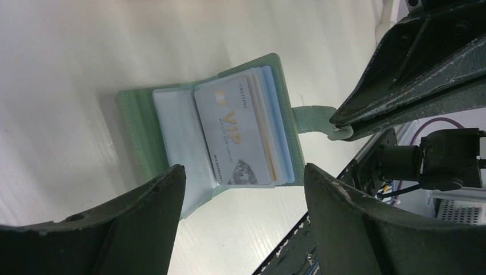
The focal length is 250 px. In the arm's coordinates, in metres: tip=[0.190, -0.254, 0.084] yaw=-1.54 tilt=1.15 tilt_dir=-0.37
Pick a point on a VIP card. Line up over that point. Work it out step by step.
VIP card: pixel (236, 134)
Going straight down, the gripper lands at: (184, 169)
Error right in the picture ~ 0.026 m
Error up in the picture ~ 0.026 m
Picture right, in the arm's axes = (cos(yaw), sin(yaw)) = (cos(-1.54), sin(-1.54)) = (0.031, -1.000)
Picture up, in the arm's axes = (-sin(yaw), cos(yaw)) = (1.000, 0.031)
Move = error right * picture right + error up * picture up = 0.026 * (0.031, -1.000) + 0.026 * (1.000, 0.031) = (0.027, -0.025) m
Goal = tip + move = (0.190, -0.254) + (0.027, -0.025) = (0.217, -0.279) m
Distance to move = sqrt(0.027**2 + (-0.025)**2) = 0.037 m
Lined up before the move (within 0.02 m)? 0.037 >= 0.02, so no
